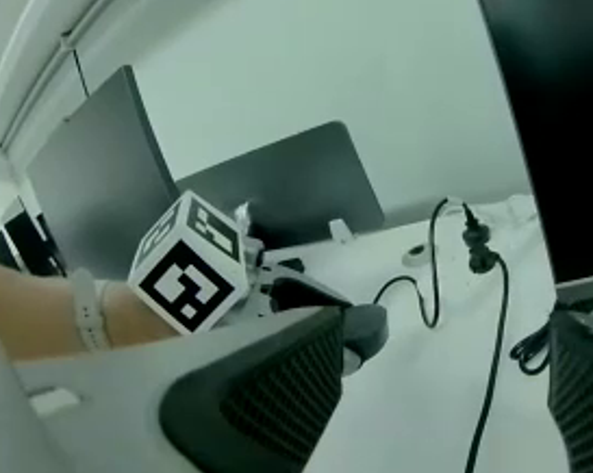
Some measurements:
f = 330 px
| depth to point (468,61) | 0.61 meters |
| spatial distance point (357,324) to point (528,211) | 0.33 meters |
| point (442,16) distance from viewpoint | 0.58 meters |
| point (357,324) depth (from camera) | 0.31 meters |
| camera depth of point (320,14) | 0.73 meters |
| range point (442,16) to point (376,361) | 0.71 meters |
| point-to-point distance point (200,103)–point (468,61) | 0.85 meters |
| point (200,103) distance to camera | 1.08 meters |
